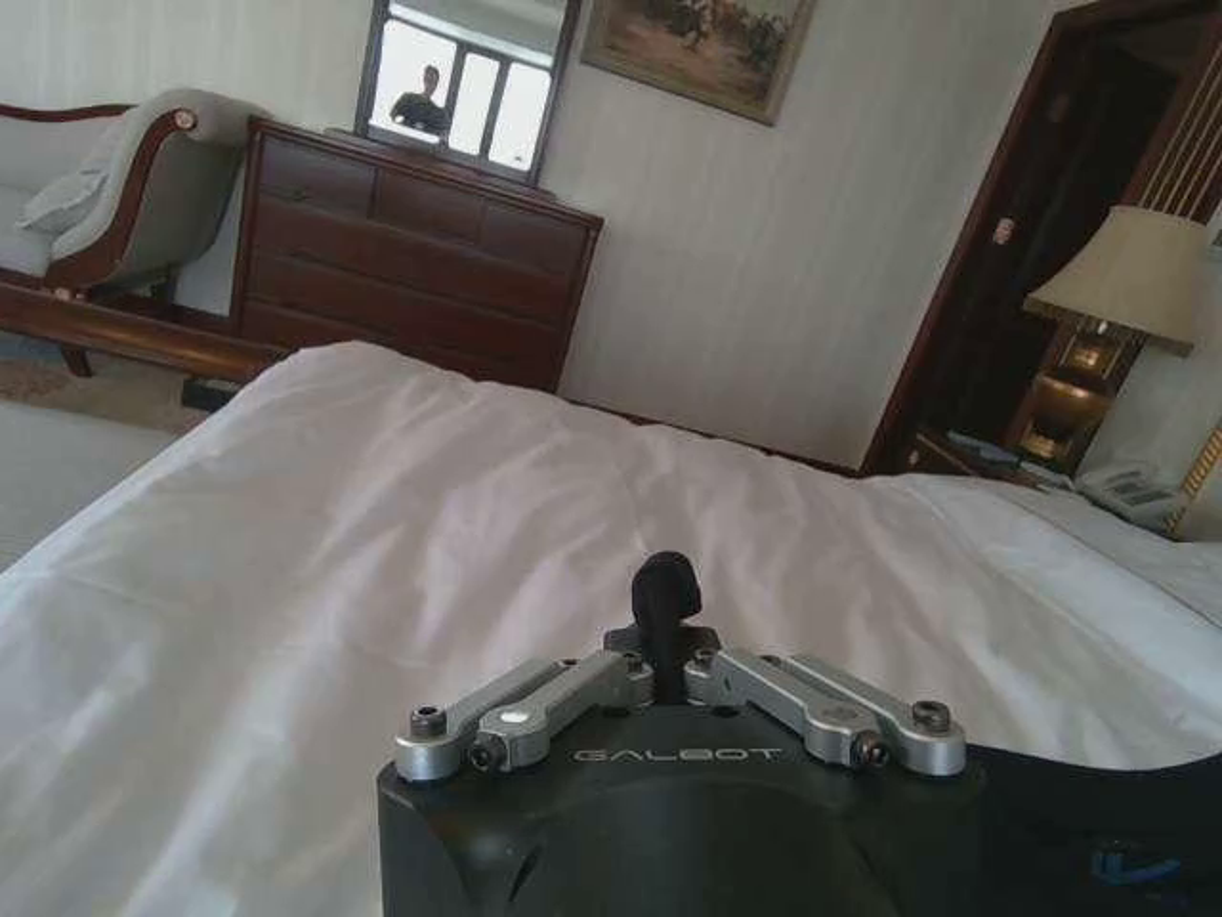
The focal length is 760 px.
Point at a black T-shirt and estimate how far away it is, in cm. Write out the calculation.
Position in the image: (413, 109)
Opposite edges: (397, 103), (449, 125)
Apparent size = √((449 − 397)² + (125 − 103)²) = 56 px
Actual size ≈ 20.4 cm
Depth = focal length × actual size ÷ apparent size = 760 × 20.4 ÷ 56 = 276.9 cm
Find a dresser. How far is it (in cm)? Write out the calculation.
Position in the image: (401, 249)
Opposite edges: (241, 228), (583, 286)
Apparent size = √((583 − 241)² + (286 − 228)²) = 347 px
Actual size ≈ 114.7 cm
Depth = focal length × actual size ÷ apparent size = 760 × 114.7 ÷ 347 = 251.2 cm
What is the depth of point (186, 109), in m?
2.096
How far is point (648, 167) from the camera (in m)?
3.023
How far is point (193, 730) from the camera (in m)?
0.414
